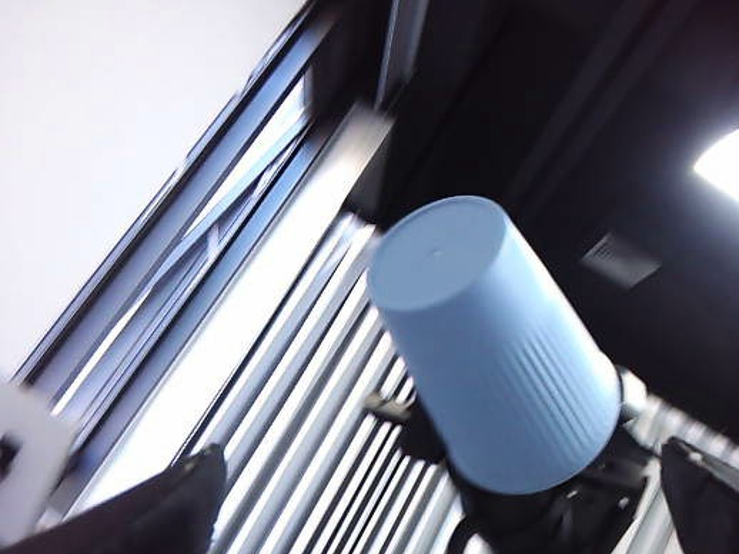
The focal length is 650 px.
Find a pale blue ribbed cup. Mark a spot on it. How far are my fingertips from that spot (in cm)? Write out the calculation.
Where the fingertips would meet: pixel (444, 461), depth ≈ 13.3 cm
Pale blue ribbed cup: pixel (517, 386), depth ≈ 26.1 cm
Forward = object depth - fingertip depth = 26.1 - 13.3 = 12.8 cm
Right of the fingertips ≈ 2.9 cm
Down from the fingertips ≈ -0.4 cm
Straight-line distance = √(forward² + right² + down²) = √(12.8² + 2.9² + (-0.4)²) = 13.1 cm
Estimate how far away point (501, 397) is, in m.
0.263
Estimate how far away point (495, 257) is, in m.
0.247
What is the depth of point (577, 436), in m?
0.275
